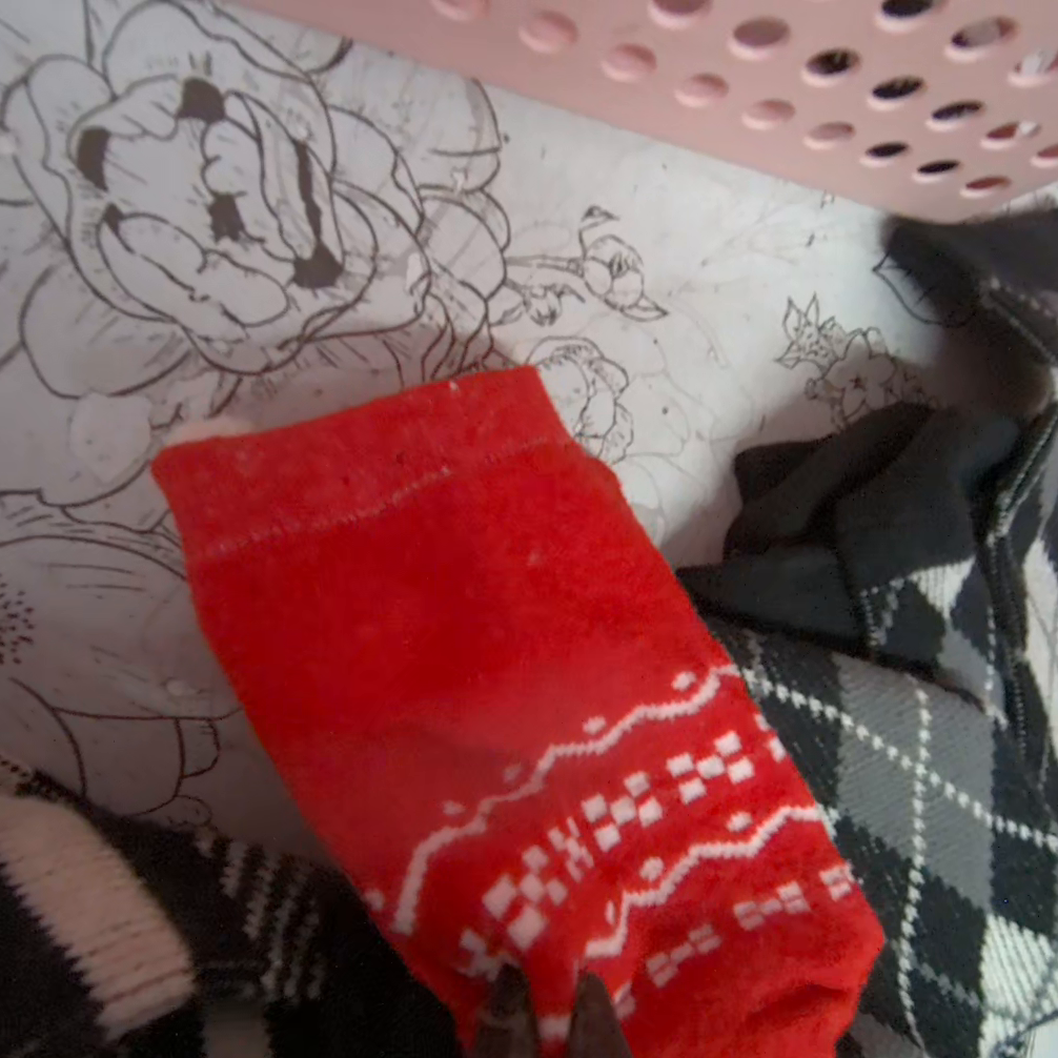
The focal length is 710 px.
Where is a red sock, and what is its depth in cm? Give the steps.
Position in the image: (542, 777)
Endpoints: (343, 867), (727, 660)
Apparent size = sqrt((727 - 343)**2 + (867 - 660)**2) = 436 px
Actual size ~ 6.6 cm
Distance = focal length * actual size / apparent size = 710 * 6.6 / 436 = 10.7 cm
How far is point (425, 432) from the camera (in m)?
0.11
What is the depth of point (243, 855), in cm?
10.1
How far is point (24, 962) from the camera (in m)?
0.07
